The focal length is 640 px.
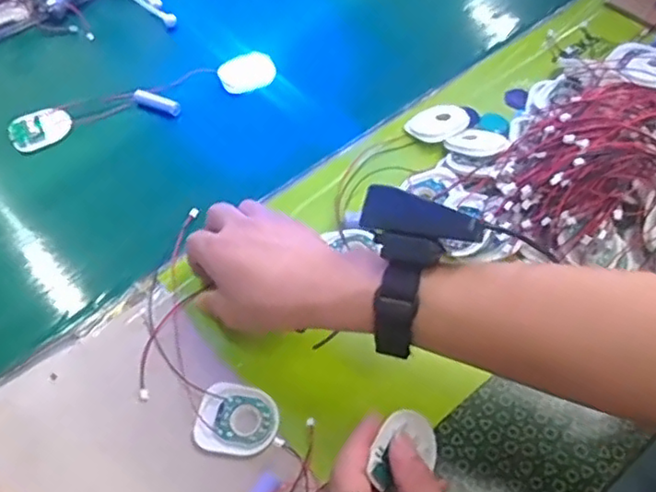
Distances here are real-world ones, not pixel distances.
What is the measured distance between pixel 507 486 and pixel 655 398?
136 millimetres

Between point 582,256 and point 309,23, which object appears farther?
point 309,23

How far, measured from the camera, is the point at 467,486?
42.8cm

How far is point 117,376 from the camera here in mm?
479

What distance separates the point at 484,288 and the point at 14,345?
0.56 m

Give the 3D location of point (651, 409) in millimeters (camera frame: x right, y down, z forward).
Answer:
(170, 86, 333)

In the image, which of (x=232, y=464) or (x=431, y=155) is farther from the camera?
(x=431, y=155)

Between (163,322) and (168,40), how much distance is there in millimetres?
412

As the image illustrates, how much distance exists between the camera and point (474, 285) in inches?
14.27

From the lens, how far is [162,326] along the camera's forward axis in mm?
500

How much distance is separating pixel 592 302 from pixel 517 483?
15.9 cm

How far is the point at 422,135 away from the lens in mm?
599

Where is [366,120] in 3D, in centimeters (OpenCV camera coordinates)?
(6.1, -20.0, 101.3)

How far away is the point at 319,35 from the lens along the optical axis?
0.96 meters

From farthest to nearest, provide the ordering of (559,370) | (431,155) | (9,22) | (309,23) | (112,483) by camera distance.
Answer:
(309,23) > (9,22) > (431,155) > (112,483) > (559,370)

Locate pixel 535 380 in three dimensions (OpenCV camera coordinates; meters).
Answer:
(0.118, 0.076, 0.362)

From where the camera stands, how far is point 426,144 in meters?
0.60

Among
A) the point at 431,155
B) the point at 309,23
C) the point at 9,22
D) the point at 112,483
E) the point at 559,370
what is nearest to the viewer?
the point at 559,370

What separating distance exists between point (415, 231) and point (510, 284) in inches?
2.43

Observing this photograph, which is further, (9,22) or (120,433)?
(9,22)

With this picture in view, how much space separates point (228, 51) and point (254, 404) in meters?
0.52

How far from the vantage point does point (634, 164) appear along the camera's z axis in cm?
47.7

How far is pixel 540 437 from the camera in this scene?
444 mm
